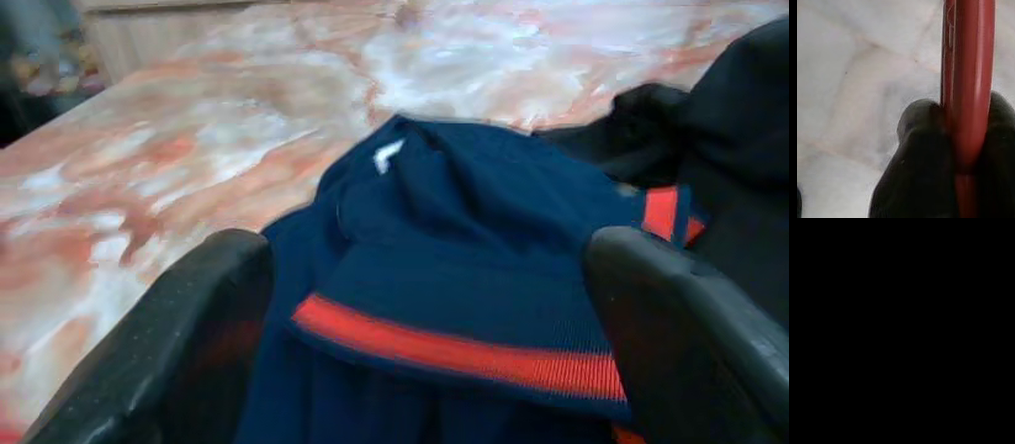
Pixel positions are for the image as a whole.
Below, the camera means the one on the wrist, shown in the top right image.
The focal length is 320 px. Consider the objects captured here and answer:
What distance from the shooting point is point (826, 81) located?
0.647 m

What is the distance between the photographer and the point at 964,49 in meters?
0.065

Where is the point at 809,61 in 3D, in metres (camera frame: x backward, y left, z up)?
(-0.647, 0.195, 0.097)

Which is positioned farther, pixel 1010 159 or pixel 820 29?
pixel 820 29

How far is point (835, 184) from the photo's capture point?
627 mm

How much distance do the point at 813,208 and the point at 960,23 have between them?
61.9 centimetres

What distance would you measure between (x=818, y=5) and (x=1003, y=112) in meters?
0.655

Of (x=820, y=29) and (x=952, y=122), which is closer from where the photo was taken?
(x=952, y=122)

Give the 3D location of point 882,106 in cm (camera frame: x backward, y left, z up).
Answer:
(-65.9, 4.9, 0.5)

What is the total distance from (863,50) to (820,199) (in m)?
0.317

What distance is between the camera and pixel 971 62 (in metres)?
0.065

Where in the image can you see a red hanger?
[968, 50]

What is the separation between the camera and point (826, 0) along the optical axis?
66.3 centimetres

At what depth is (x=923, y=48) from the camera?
687mm

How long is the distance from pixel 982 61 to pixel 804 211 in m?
0.624

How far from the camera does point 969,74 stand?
6.6cm

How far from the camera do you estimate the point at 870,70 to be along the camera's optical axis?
66.3cm
